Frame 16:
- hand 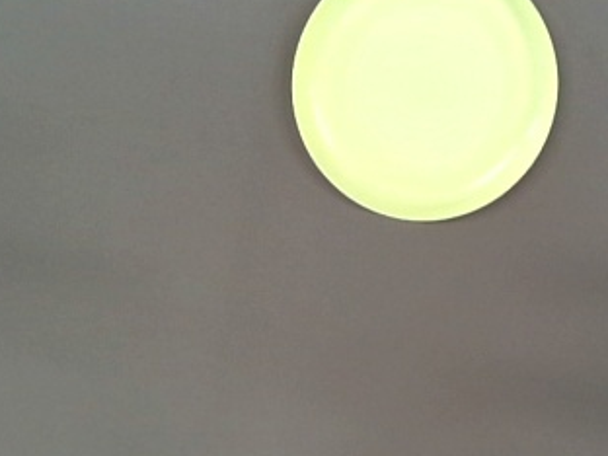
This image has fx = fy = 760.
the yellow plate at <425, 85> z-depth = 543 mm
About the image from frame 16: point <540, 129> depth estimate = 535 mm
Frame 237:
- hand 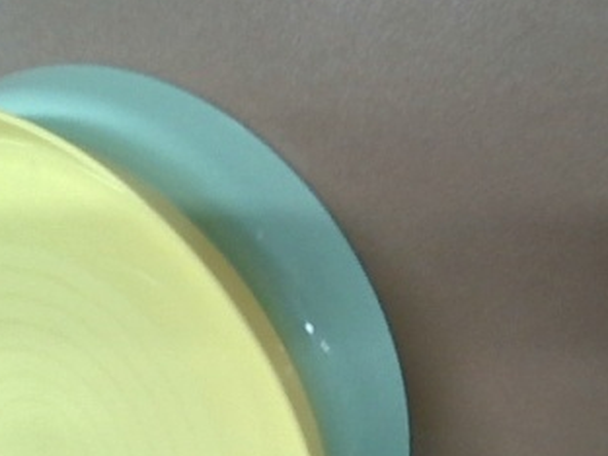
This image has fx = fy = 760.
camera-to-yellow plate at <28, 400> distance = 195 mm
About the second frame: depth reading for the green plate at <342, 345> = 172 mm
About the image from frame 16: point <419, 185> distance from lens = 560 mm
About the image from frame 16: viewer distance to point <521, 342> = 580 mm
